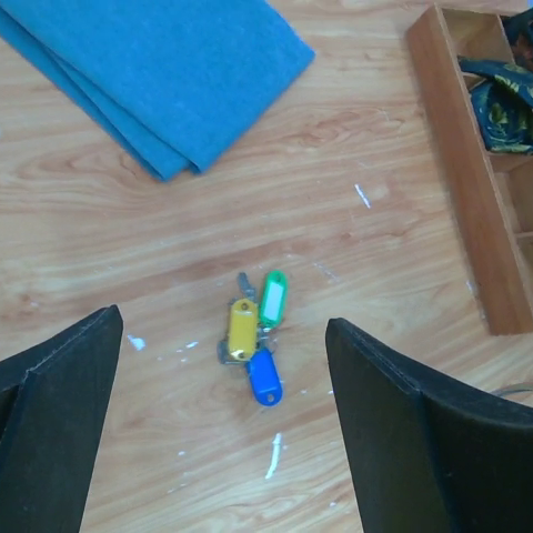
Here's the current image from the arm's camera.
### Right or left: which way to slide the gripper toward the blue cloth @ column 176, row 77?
left

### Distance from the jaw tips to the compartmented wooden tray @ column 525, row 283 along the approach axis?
about 16.7 cm

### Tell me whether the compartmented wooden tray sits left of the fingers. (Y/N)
N

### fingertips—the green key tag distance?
about 21.2 cm

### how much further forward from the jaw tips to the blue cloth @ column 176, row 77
about 28.2 cm

